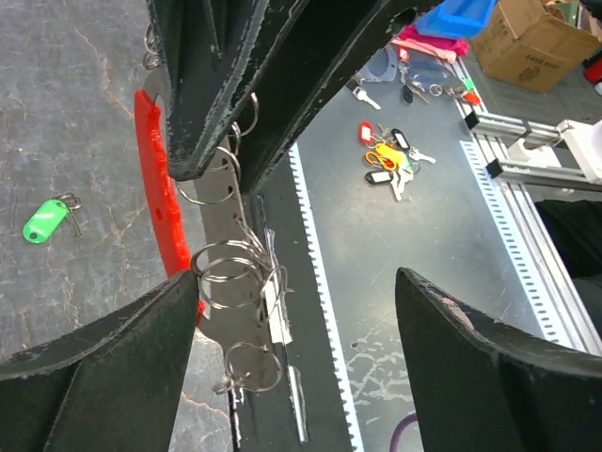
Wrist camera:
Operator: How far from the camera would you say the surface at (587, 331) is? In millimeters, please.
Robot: 626 mm
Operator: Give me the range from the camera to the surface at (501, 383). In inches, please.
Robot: 2.7 in
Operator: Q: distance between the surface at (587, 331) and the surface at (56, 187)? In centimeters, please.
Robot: 75.6 cm
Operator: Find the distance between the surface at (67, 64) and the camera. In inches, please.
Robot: 19.4 in
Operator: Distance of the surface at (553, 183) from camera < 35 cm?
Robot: no
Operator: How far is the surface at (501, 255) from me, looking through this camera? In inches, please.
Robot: 24.9 in
